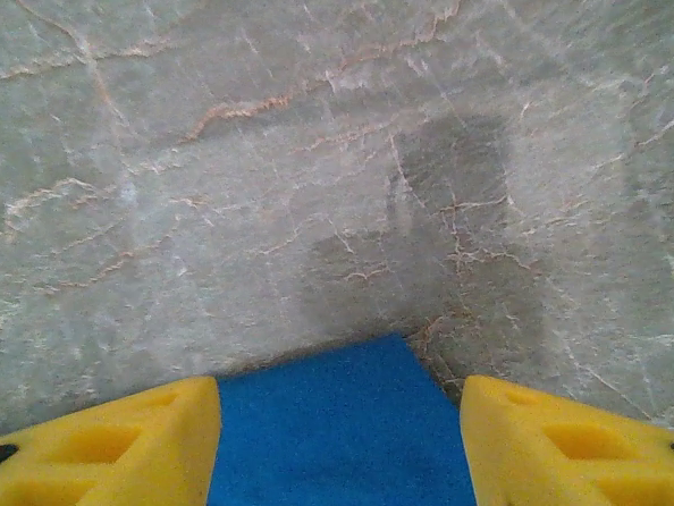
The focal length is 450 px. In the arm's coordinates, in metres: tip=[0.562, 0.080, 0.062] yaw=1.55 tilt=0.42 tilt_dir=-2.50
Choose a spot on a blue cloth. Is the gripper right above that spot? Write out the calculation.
Blue cloth: pixel (350, 426)
Going straight down, the gripper lands at: (372, 337)
Offset right in the image: about -0.005 m
Offset up in the image: about -0.027 m
Image right, in the arm's axes = (cos(yaw), sin(yaw)) = (cos(1.55), sin(1.55)) = (0.021, 1.000)
Image up, in the arm's axes = (-sin(yaw), cos(yaw)) = (-1.000, 0.021)
Move = offset right * image right + offset up * image up = -0.005 * (0.021, 1.000) + (-0.027) * (-1.000, 0.021) = (0.027, -0.006) m
Goal = tip + move = (0.562, 0.080) + (0.027, -0.006) = (0.589, 0.074) m
Length of the move = sqrt(0.027^2 + (-0.006)^2) = 0.028 m
Lined up (within 0.02 m)? 0.028 >= 0.02, so no
